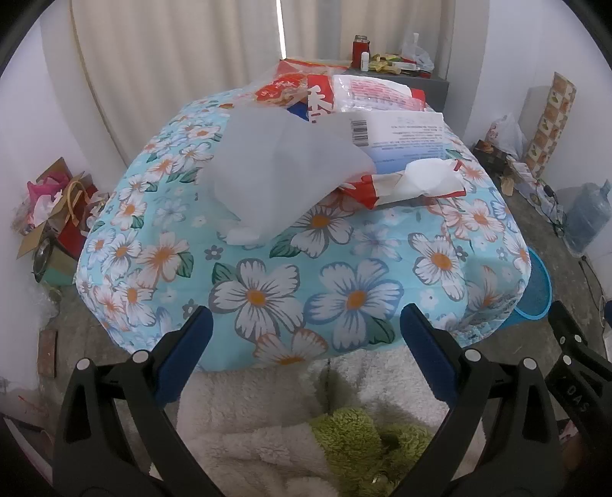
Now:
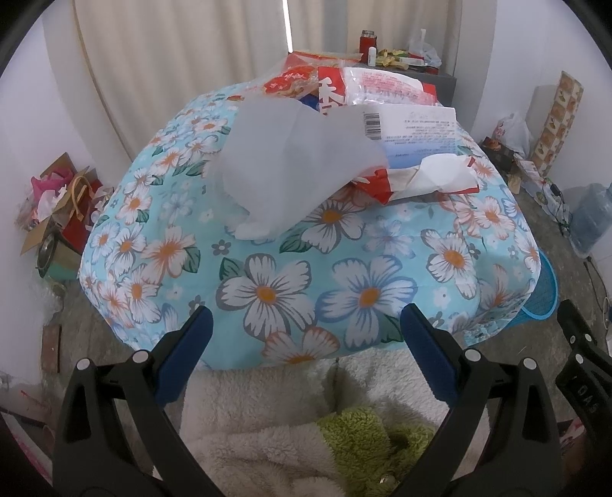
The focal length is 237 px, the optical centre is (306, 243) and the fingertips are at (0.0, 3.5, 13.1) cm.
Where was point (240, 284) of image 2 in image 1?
[231, 288]
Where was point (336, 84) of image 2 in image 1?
[324, 92]
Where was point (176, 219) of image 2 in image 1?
[170, 224]
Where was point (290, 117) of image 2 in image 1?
[278, 126]
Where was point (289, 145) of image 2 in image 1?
[277, 152]
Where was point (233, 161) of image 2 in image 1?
[224, 168]
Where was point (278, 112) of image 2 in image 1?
[267, 121]
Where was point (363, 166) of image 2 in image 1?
[351, 172]
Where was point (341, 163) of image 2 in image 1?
[328, 169]
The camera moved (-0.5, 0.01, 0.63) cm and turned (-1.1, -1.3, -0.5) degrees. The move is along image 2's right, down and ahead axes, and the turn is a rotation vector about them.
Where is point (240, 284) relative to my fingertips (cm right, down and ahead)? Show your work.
In image 1: (231, 288)
Lens distortion: small
Without the rotation = (231, 288) rotated by (1.1, 1.3, 0.5) degrees = (237, 282)
Disparity in x = 237 - 240 = -3 px, too small to triangulate
Estimated depth: about 18.1 cm
Right of the camera: about -5.3 cm
Down from the camera: about 3.2 cm
Offset = (right, down, depth) - fingertips = (-5.3, 3.2, 18.1) - (0.0, 3.5, 13.1) = (-5.3, -0.3, 5.0) cm
Would closing now pinch that exact spot? no
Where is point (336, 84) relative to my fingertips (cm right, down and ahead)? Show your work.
In image 1: (324, 92)
Lens distortion: too large to triangulate
Estimated depth: about 21.3 cm
Right of the camera: about 3.2 cm
Down from the camera: about -17.3 cm
Offset = (right, down, depth) - fingertips = (3.2, -17.3, 21.3) - (0.0, 3.5, 13.1) = (3.2, -20.8, 8.2) cm
Would closing now pinch that exact spot? no
